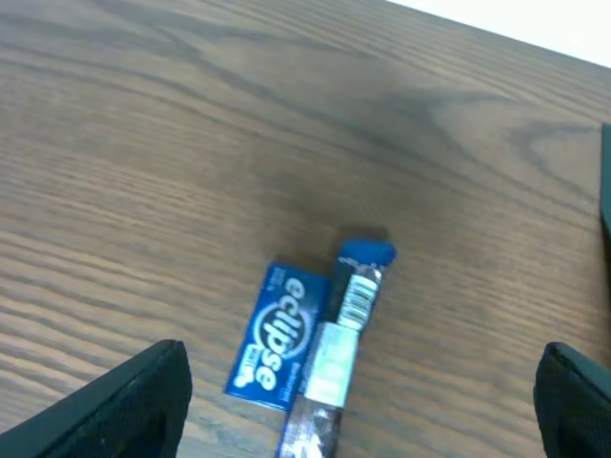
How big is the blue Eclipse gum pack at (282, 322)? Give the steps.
True size ~ 7.6 cm
Edges: (256, 403), (300, 270)
Size in the image = sqrt((300 - 256)**2 + (403 - 270)**2) = 140 px
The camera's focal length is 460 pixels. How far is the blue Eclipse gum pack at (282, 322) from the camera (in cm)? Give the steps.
Distance from the camera = focal length * true size / size in the image = 460 * 7.6 / 140 = 25.0 cm
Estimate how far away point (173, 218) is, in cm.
29.7
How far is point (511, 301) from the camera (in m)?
0.31
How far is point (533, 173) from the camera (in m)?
0.35
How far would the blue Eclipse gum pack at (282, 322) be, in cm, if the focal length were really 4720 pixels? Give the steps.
Distance from the camera = focal length * true size / size in the image = 4720 * 7.6 / 140 = 256.2 cm
